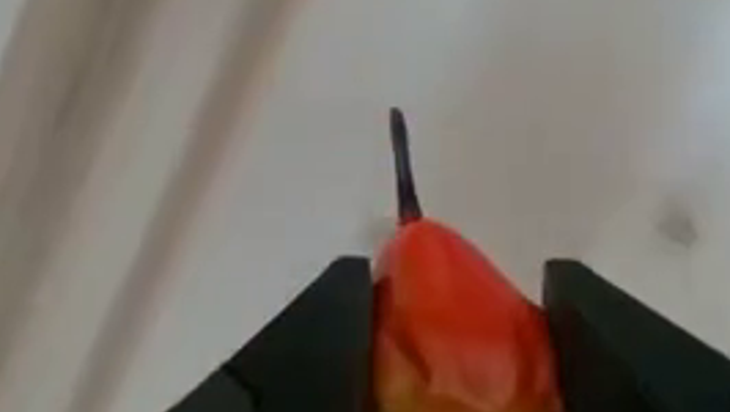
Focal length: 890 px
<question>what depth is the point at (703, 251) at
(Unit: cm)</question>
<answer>18.0 cm</answer>
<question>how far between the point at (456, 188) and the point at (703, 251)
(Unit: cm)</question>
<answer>5.1 cm</answer>
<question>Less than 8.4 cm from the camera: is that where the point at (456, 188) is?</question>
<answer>no</answer>
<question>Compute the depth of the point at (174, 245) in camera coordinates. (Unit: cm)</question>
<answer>19.3 cm</answer>
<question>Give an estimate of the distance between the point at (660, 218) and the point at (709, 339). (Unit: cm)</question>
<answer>2.7 cm</answer>
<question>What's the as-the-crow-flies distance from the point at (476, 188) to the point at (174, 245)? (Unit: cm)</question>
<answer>6.6 cm</answer>
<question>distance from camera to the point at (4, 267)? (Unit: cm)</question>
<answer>19.8 cm</answer>
